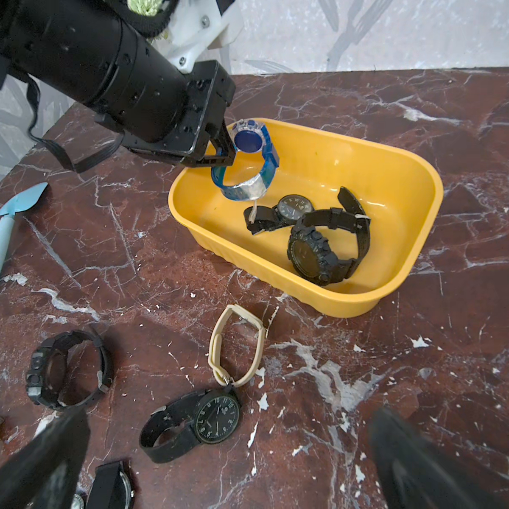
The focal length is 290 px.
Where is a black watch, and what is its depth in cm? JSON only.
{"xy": [208, 409], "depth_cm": 23.2}
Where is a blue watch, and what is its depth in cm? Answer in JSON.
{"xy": [248, 131], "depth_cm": 29.0}
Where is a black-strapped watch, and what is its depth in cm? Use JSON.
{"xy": [47, 368], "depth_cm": 27.4}
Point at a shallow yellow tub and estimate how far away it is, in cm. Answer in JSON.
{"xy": [390, 177], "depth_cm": 28.9}
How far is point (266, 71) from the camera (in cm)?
55.3
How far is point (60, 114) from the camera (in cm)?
70.1
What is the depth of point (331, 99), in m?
0.440
